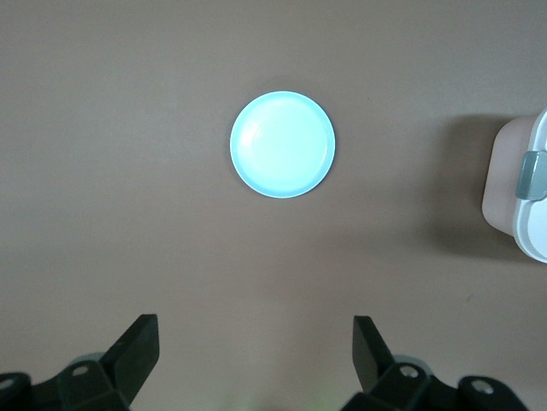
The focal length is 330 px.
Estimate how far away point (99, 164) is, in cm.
62.7
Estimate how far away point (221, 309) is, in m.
0.661
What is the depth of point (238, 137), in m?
0.593
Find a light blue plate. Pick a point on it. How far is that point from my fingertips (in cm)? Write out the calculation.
Where the fingertips would meet: at (255, 334), depth: about 16.4 cm
Light blue plate: at (282, 141), depth: about 59.6 cm
Ahead = object depth - fingertip depth = 59.6 - 16.4 = 43.2 cm
Right of the fingertips: about 2.2 cm
Down from the fingertips: about -18.3 cm
Straight-line distance = sqrt(ahead^2 + right^2 + down^2) = sqrt(43.2^2 + 2.2^2 + (-18.3)^2) = 47.0 cm
